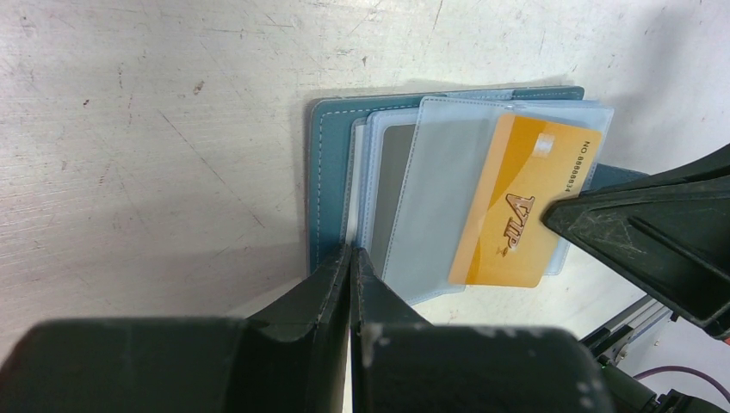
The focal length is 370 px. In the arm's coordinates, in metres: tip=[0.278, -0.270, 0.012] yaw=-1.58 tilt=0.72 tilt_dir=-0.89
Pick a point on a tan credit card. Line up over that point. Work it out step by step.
Tan credit card: at (541, 155)
Going straight down, the gripper lands at: (341, 246)
Error right in the picture ~ 0.090 m
Error up in the picture ~ 0.030 m
Picture right, in the arm's axes = (cos(yaw), sin(yaw)) = (cos(-1.58), sin(-1.58)) = (-0.009, -1.000)
Picture up, in the arm's axes = (-sin(yaw), cos(yaw)) = (1.000, -0.009)
Move = error right * picture right + error up * picture up = 0.090 * (-0.009, -1.000) + 0.030 * (1.000, -0.009) = (0.029, -0.090) m
Goal = tip + move = (0.278, -0.270) + (0.029, -0.090) = (0.307, -0.360) m
Distance to move = sqrt(0.029**2 + (-0.090)**2) = 0.095 m
Lined up to begin with (within 0.02 m)? 0.095 >= 0.02, so no
